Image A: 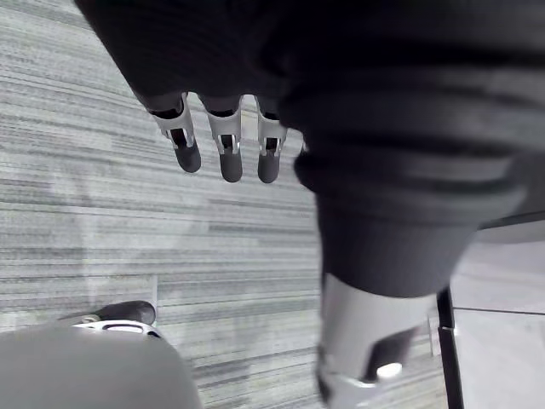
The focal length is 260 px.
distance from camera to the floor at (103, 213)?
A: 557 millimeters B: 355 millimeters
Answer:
A
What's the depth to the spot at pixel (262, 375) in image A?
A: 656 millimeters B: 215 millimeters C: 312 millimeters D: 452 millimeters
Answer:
A
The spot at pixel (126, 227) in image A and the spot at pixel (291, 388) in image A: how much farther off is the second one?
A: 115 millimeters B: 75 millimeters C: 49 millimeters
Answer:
A
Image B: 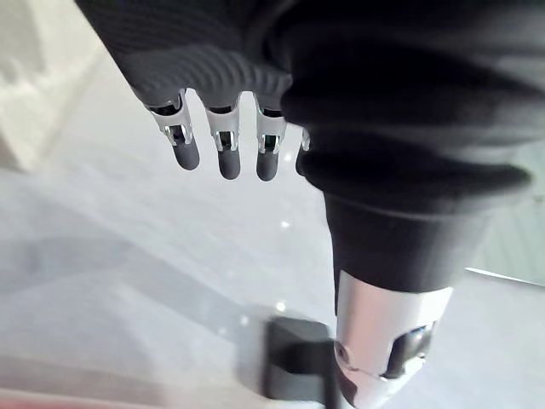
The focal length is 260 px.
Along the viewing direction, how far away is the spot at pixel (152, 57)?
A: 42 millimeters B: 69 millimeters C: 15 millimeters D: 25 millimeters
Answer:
B
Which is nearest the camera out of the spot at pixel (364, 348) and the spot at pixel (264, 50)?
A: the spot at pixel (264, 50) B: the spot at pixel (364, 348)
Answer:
A
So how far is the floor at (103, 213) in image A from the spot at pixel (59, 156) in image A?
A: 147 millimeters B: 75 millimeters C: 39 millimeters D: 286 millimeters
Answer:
A
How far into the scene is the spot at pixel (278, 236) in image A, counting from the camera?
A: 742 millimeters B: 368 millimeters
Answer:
A
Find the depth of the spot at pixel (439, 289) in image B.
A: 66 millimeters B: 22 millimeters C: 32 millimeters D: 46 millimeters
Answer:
A
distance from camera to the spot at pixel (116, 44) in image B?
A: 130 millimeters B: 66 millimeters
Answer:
B
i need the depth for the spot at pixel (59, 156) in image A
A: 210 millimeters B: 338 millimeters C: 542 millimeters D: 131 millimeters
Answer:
C
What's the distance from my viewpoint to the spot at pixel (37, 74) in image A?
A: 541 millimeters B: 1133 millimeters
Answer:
A
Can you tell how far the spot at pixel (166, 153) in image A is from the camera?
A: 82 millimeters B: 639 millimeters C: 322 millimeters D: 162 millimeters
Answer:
B
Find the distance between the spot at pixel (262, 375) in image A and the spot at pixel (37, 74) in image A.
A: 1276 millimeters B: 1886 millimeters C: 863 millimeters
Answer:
C
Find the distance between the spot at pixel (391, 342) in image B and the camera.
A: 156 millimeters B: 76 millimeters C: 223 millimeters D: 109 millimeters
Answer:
B
